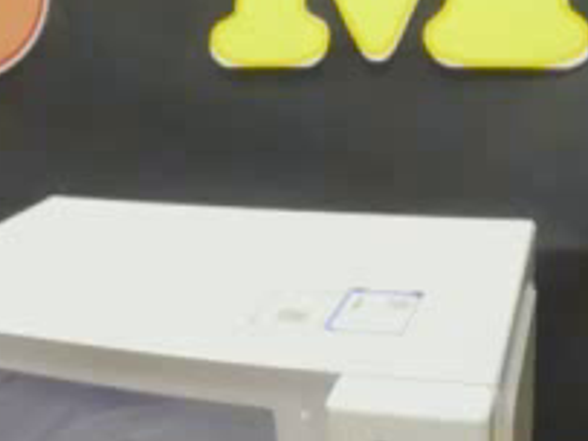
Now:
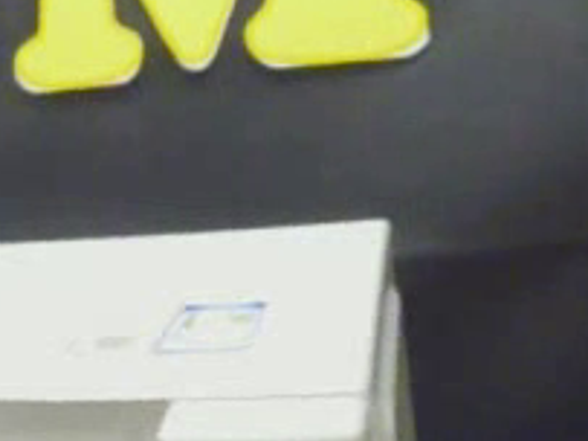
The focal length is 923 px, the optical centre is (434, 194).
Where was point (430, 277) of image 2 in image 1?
[567, 271]
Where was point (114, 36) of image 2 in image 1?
[303, 22]
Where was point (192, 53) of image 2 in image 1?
[374, 45]
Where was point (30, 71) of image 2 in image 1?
[224, 47]
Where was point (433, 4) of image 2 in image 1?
out of view
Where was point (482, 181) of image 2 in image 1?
out of view
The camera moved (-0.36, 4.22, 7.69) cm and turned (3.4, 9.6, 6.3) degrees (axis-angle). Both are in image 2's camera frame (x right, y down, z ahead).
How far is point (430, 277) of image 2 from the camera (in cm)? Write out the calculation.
Match in image 1: (567, 271)
Lens distortion: too large to triangulate
Estimated depth ≈ 78.5 cm
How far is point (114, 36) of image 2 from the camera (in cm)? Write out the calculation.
Match in image 1: (303, 22)
Lens distortion: too large to triangulate
Estimated depth ≈ 70.4 cm
